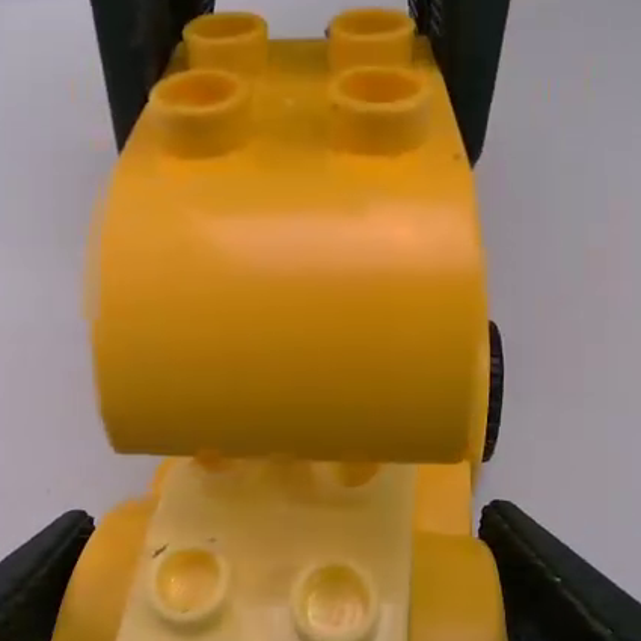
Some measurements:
Looking at this frame, how far are the fingertips from the yellow block at pixel (272, 576)?
A) 37 millimeters
B) 19 millimeters
-> A
